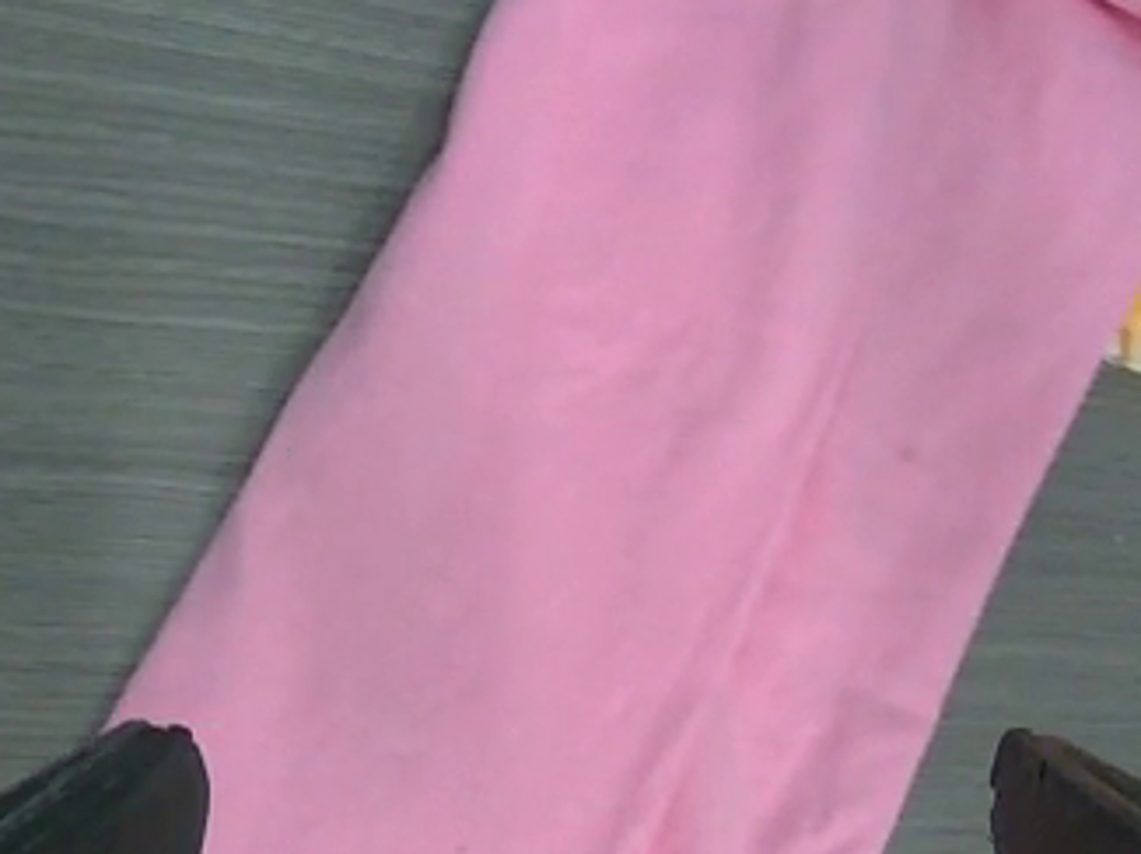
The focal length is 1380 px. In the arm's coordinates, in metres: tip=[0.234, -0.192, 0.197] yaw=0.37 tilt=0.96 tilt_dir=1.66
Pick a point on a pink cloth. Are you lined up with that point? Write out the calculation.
Pink cloth: at (565, 638)
Spot straight below the gripper: (318, 700)
Offset right in the image ≈ 0.059 m
Offset up in the image ≈ 0.014 m
Image right, in the arm's axes = (cos(yaw), sin(yaw)) = (cos(0.37), sin(0.37)) = (0.932, 0.362)
Image up, in the arm's axes = (-sin(yaw), cos(yaw)) = (-0.362, 0.932)
Move = offset right × image right + offset up × image up = 0.059 × (0.932, 0.362) + 0.014 × (-0.362, 0.932) = (0.050, 0.034) m
New position = tip + move = (0.234, -0.192) + (0.050, 0.034) = (0.284, -0.158) m
Length of the move = √(0.050² + 0.034²) = 0.060 m
Lined up (within 0.02 m)? 0.060 ≥ 0.02, so no
